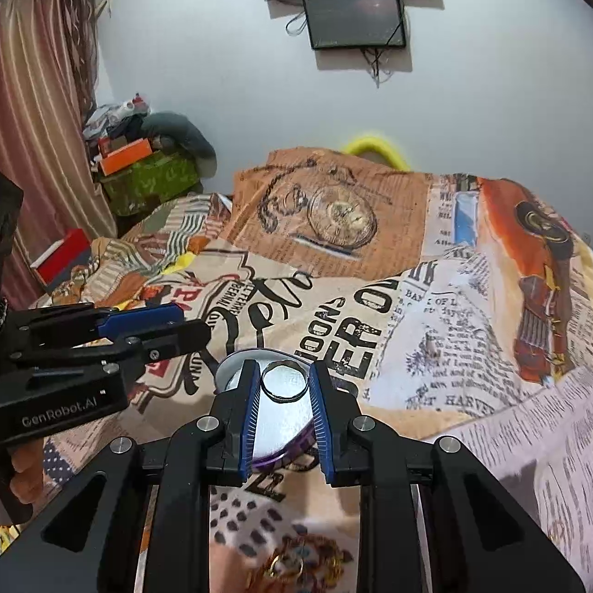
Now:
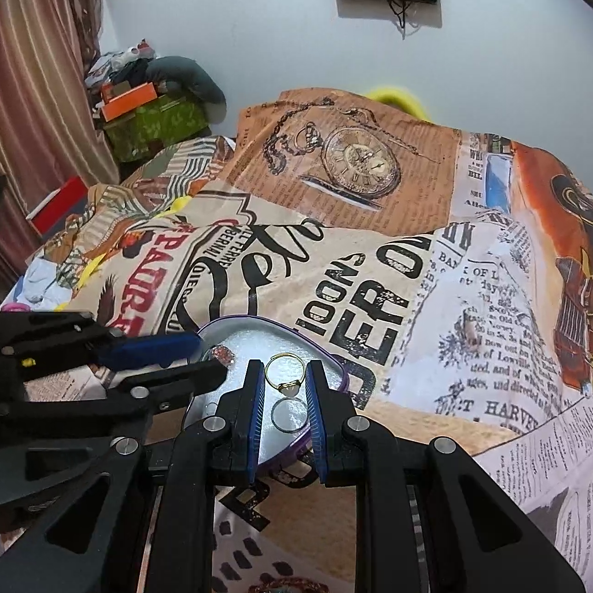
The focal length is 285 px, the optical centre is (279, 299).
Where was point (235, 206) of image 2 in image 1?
[236, 262]
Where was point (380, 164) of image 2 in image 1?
[359, 217]
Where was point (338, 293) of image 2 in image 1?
[325, 329]
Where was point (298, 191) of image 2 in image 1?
[289, 247]
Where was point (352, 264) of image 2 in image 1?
[335, 306]
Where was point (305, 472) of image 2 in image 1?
[309, 461]
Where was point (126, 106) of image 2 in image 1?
[123, 161]
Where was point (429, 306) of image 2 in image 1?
[398, 332]
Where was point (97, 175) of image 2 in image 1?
[96, 228]
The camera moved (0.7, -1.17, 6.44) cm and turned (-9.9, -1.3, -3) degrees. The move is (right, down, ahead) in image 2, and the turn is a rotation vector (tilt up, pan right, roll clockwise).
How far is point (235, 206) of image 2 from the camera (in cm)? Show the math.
In image 1: (236, 262)
Lens distortion: small
Without the rotation = (236, 262) rotated by (9.9, 1.3, 3) degrees = (244, 208)
Parallax in x = 244 - 235 = 9 px, too small to triangulate
Estimated depth ≈ 40.0 cm
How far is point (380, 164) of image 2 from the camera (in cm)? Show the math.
In image 1: (359, 217)
Lens distortion: too large to triangulate
Estimated depth ≈ 39.2 cm
